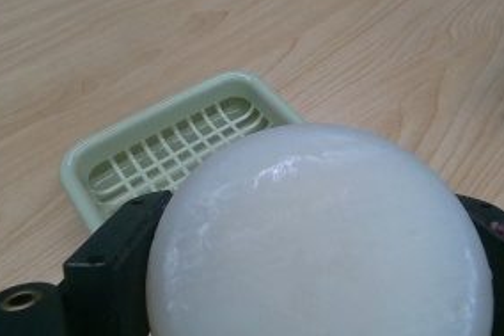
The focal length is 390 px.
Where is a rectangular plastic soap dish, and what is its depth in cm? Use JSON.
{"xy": [133, 160], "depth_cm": 21.2}
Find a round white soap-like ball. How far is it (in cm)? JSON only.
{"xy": [320, 278], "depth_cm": 6.6}
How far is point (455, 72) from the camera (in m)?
0.281
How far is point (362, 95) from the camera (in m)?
0.266
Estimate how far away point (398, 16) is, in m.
0.314
